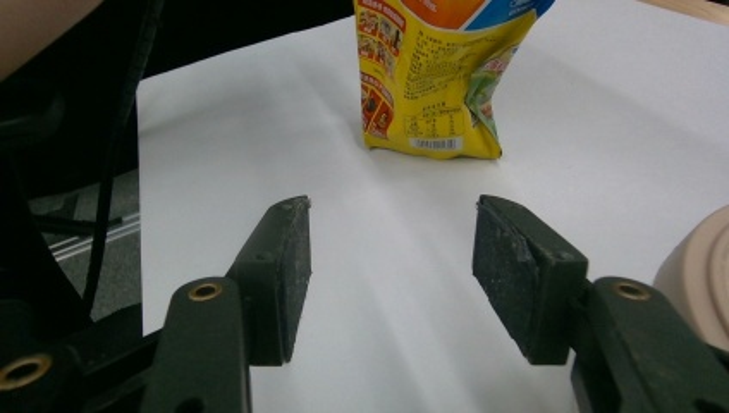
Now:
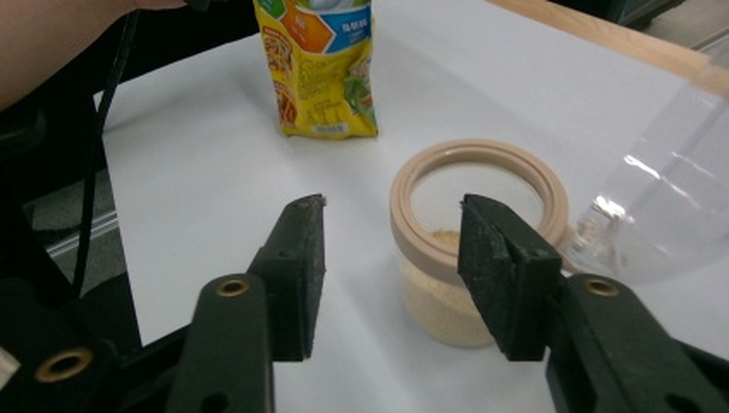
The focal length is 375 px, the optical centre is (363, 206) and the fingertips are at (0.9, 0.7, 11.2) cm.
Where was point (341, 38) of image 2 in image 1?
[495, 8]
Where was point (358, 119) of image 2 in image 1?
[477, 134]
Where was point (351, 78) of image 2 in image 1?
[481, 74]
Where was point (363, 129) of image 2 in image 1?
[480, 148]
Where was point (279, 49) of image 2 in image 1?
[379, 27]
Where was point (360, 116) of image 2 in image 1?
[480, 129]
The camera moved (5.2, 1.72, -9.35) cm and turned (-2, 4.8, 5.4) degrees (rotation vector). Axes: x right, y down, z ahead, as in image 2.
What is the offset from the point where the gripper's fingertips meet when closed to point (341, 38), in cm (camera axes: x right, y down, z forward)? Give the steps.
Match in image 1: (495, 8)
Lens distortion: small
Without the rotation = (495, 8) rotated by (2, -4.8, -5.4) degrees = (443, -14)
Parallax in x = 443 - 341 = 102 px
Pixels from centre = 443 - 363 = 80 px
Depth = (focal length * move right - pixels from centre * move ahead) / parallax = (375 * 5.2 - 80 * (-9.35)) / 102 = (1950 - (-748)) / 102 = 2698 / 102 = 26.5 cm
Right of the camera = (x - centre x) * depth / focal length = (341 - 363) * 26.5 / 375 = -1.6 cm
Down from the camera = (y - centre y) * depth / focal length = (38 - 206) * 26.5 / 375 = -11.9 cm
From the fingertips = (right, down, depth) - fingertips = (-1.6, -11.9, 26.5) - (0.9, 0.7, 11.2) = (-2.5, -12.6, 15.3) cm
Would closing now pinch that exact spot? no
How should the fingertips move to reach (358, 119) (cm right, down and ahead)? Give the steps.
Match in image 1: (477, 134)
Lens distortion: small
Without the rotation = (477, 134) rotated by (2, -4.8, -5.4) degrees = (437, 113)
Parallax in x = 437 - 358 = 79 px
Pixels from centre = 437 - 363 = 74 px
Depth = (focal length * move right - pixels from centre * move ahead) / parallax = (375 * 5.2 - 74 * (-9.35)) / 79 = (1950 - (-691.9)) / 79 = 2641.9 / 79 = 33.4 cm
Right of the camera = (x - centre x) * depth / focal length = (358 - 363) * 33.4 / 375 = -0.4 cm
Down from the camera = (y - centre y) * depth / focal length = (119 - 206) * 33.4 / 375 = -7.7 cm
From the fingertips = (right, down, depth) - fingertips = (-0.4, -7.7, 33.4) - (0.9, 0.7, 11.2) = (-1.3, -8.4, 22.2) cm
Would closing now pinch that exact spot? no
